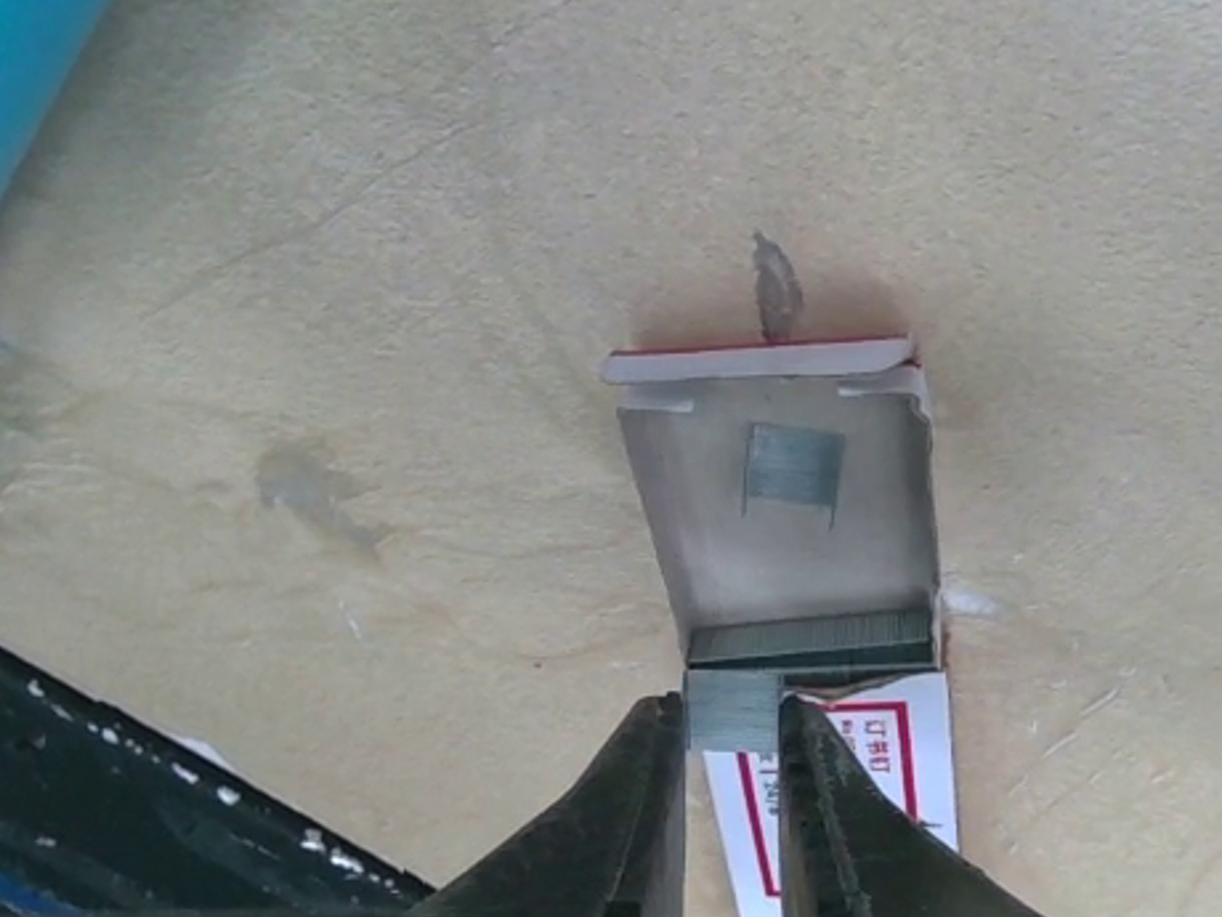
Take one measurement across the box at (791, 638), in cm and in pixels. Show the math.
Actual size ≈ 3.8 cm
Opposite edges: (687, 663), (938, 604)
Apparent size = √((938 − 687)² + (663 − 604)²) = 258 px
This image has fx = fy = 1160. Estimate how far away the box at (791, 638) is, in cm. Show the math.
Distance = focal length × actual size / apparent size = 1160 × 3.8 / 258 = 17.1 cm
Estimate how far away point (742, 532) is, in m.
0.166
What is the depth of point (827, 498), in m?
0.161
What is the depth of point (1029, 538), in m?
0.163
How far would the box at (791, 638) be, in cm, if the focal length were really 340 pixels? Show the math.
Distance = focal length × actual size / apparent size = 340 × 3.8 / 258 = 5.0 cm
